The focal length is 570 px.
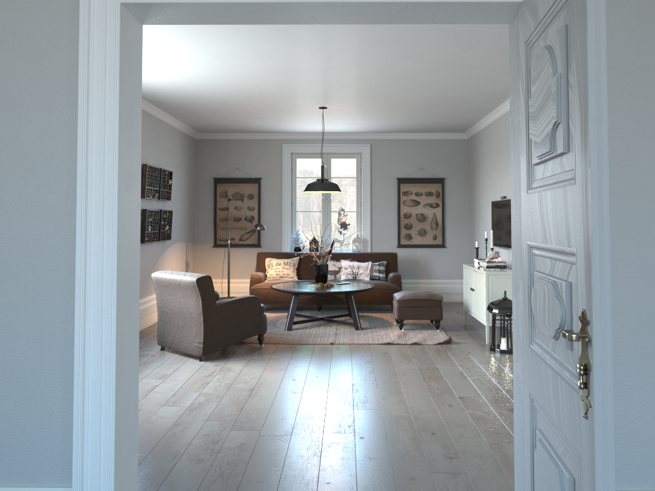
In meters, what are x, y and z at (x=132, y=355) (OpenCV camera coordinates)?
(-0.75, 0.44, 2.18)

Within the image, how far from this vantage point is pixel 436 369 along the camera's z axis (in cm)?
500

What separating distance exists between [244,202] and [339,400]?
5.57 m

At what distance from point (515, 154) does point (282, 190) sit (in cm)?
727

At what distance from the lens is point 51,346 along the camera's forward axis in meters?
2.04

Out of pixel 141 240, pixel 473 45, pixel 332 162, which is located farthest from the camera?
pixel 332 162

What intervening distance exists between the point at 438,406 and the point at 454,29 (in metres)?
2.73

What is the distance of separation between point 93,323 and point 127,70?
3.04ft

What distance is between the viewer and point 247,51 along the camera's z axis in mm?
4746

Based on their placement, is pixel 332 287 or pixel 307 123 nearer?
pixel 332 287

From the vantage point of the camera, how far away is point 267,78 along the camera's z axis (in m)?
5.66

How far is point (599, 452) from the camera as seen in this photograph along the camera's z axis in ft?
4.16

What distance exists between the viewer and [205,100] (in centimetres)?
671

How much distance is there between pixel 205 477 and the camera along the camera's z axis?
2.92m

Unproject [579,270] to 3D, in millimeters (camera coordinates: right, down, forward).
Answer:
(618, 71, 1393)

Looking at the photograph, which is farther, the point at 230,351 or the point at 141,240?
the point at 141,240

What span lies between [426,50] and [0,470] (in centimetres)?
408

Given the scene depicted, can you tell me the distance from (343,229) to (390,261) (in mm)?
1081

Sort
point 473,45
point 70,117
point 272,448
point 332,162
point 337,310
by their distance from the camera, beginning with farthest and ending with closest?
point 332,162 > point 337,310 > point 473,45 > point 272,448 > point 70,117

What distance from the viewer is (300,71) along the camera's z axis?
5.36m

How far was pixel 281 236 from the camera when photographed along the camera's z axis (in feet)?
30.4

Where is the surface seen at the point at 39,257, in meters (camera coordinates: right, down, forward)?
(-1.03, 0.06, 2.04)

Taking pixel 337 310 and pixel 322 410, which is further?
pixel 337 310
